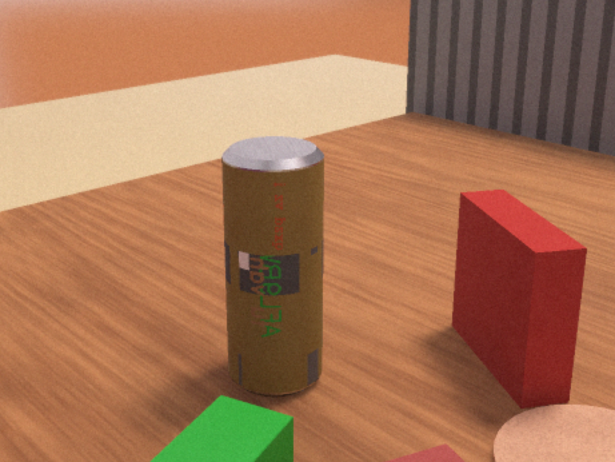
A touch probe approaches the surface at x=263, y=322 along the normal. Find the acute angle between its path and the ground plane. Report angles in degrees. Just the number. 0
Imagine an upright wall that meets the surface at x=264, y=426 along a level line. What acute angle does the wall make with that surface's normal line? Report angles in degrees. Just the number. 0
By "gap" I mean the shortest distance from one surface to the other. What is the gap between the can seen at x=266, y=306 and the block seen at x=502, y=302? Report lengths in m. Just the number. 0.09
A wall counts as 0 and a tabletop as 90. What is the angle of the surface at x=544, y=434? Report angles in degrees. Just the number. 90
